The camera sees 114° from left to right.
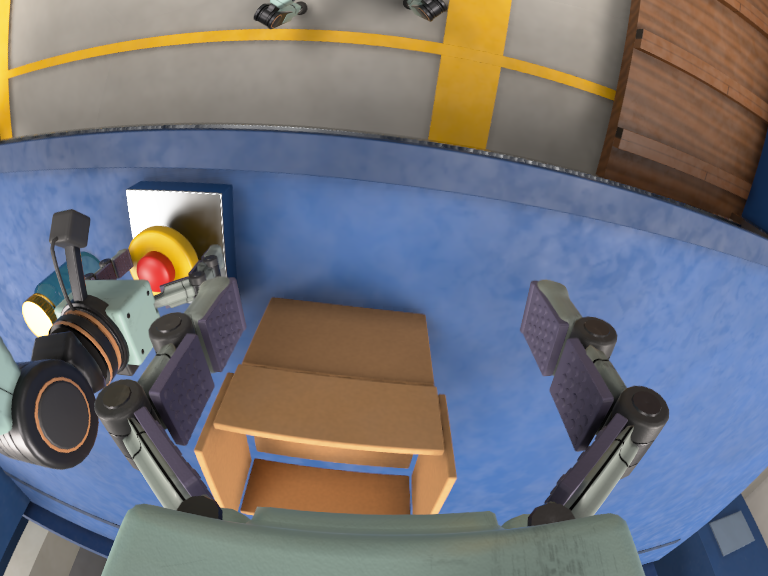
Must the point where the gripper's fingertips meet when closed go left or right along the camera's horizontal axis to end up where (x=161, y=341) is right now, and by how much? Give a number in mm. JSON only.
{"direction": "left", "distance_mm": 65}

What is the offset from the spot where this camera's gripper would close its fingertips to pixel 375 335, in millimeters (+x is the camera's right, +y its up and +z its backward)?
(-9, -49, -302)

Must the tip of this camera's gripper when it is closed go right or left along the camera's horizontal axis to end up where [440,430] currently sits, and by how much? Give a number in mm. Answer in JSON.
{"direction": "right", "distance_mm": 50}

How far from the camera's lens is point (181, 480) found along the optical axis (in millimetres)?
63

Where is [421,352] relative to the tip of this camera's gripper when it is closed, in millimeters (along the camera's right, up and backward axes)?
(42, -66, -286)

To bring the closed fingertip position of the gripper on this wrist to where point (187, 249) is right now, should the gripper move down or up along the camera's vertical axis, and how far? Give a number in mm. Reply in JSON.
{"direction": "up", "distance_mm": 46}

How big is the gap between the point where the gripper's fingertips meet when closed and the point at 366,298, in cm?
34.4

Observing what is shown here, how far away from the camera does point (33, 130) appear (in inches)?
44.31

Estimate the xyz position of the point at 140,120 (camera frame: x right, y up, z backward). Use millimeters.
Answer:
(-915, 630, -1161)

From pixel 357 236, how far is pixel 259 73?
1007 mm

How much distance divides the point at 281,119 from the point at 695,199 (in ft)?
5.161

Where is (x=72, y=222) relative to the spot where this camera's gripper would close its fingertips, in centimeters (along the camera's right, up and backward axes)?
(-21.6, 5.1, -6.6)

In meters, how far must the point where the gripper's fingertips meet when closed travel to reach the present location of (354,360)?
0.272

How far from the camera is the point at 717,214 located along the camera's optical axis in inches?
43.60

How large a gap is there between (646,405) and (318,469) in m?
0.443

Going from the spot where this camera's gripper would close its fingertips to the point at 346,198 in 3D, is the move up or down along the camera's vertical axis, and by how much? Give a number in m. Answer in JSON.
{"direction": "up", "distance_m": 0.104}

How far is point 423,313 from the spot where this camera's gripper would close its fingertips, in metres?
0.359

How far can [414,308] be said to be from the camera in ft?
1.609

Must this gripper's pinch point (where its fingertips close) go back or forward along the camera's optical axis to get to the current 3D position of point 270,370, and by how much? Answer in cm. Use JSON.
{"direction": "forward", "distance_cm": 22.2}

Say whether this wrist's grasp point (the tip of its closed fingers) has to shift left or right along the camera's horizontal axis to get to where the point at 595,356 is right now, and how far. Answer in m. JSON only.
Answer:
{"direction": "right", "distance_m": 0.059}
